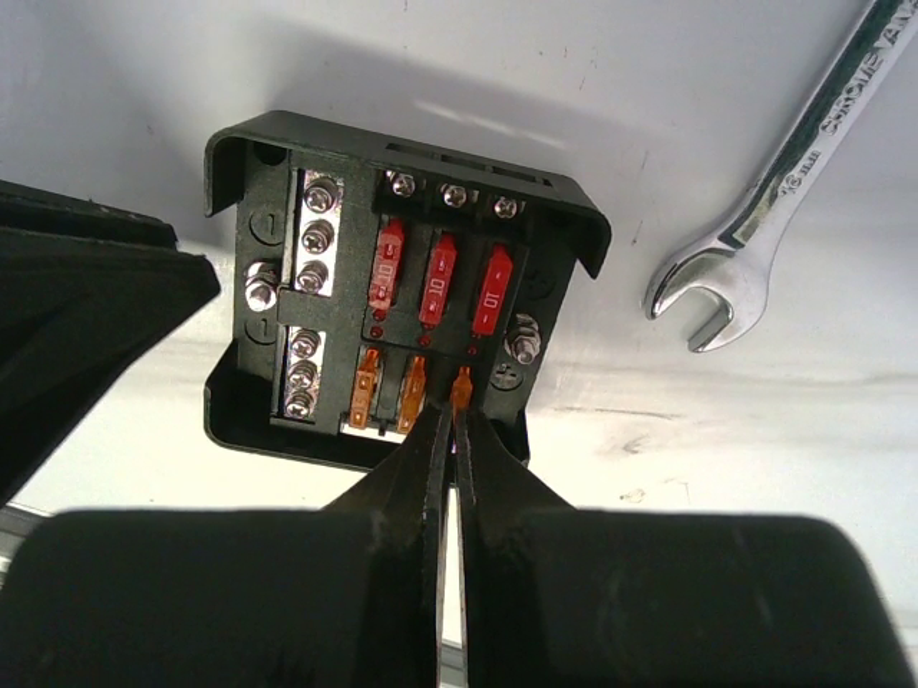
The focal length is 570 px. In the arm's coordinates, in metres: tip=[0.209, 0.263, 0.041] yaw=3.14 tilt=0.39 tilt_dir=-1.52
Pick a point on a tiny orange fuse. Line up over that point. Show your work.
Tiny orange fuse: pixel (365, 380)
Spot straight below the gripper: (447, 356)
Gap right in the picture ≈ -0.020 m
Gap up in the picture ≈ 0.009 m (measured in the arm's xy plane; from this camera angle, the point appears below the landing spot)
Picture right, in the arm's axes = (cos(yaw), sin(yaw)) = (cos(3.14), sin(3.14)) = (-1.000, 0.002)
Picture up, in the arm's axes = (-sin(yaw), cos(yaw)) = (-0.002, -1.000)
Move = gap right × picture right + gap up × picture up = -0.020 × (-1.000, 0.002) + 0.009 × (-0.002, -1.000) = (0.020, -0.009) m
New position = tip + move = (0.209, 0.263) + (0.020, -0.009) = (0.229, 0.254) m
Length of the move = √(0.020² + (-0.009)²) = 0.022 m
Lined up before the move (within 0.02 m)? 0.022 ≥ 0.02, so no
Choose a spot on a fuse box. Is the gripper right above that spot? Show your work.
Fuse box: pixel (406, 265)
Spot straight below the gripper: (447, 356)
Gap right in the picture ≈ -0.008 m
Gap up in the picture ≈ 0.040 m
Picture right, in the arm's axes = (cos(yaw), sin(yaw)) = (cos(3.14), sin(3.14)) = (-1.000, 0.002)
Picture up, in the arm's axes = (-sin(yaw), cos(yaw)) = (-0.002, -1.000)
Move = gap right × picture right + gap up × picture up = -0.008 × (-1.000, 0.002) + 0.040 × (-0.002, -1.000) = (0.008, -0.040) m
New position = tip + move = (0.209, 0.263) + (0.008, -0.040) = (0.217, 0.223) m
Length of the move = √(0.008² + (-0.040)²) = 0.041 m
Lined up (within 0.02 m)? 0.041 ≥ 0.02, so no
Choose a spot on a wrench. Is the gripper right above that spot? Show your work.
Wrench: pixel (727, 264)
Spot straight below the gripper: (447, 356)
Gap right in the picture ≈ 0.078 m
Gap up in the picture ≈ 0.032 m
Picture right, in the arm's axes = (cos(yaw), sin(yaw)) = (cos(3.14), sin(3.14)) = (-1.000, 0.002)
Picture up, in the arm's axes = (-sin(yaw), cos(yaw)) = (-0.002, -1.000)
Move = gap right × picture right + gap up × picture up = 0.078 × (-1.000, 0.002) + 0.032 × (-0.002, -1.000) = (-0.078, -0.032) m
New position = tip + move = (0.209, 0.263) + (-0.078, -0.032) = (0.131, 0.231) m
Length of the move = √((-0.078)² + (-0.032)²) = 0.084 m
Lined up (within 0.02 m)? 0.084 ≥ 0.02, so no
